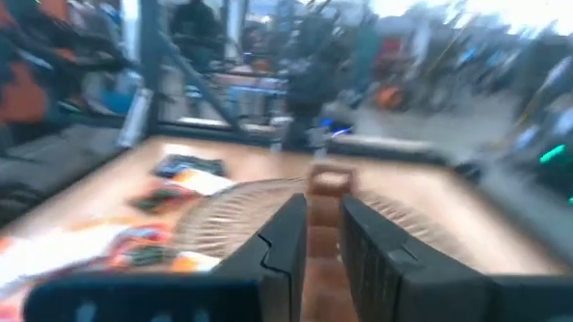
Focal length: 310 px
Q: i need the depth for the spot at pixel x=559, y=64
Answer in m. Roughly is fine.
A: 3.19 metres
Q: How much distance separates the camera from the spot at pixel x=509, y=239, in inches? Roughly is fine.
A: 18 inches
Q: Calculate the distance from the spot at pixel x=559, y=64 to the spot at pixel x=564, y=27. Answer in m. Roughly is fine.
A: 0.40 metres
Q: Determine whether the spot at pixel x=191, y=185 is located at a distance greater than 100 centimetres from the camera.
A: no
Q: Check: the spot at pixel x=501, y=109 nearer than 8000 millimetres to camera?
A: yes
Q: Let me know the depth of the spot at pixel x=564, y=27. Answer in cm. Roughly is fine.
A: 323 centimetres
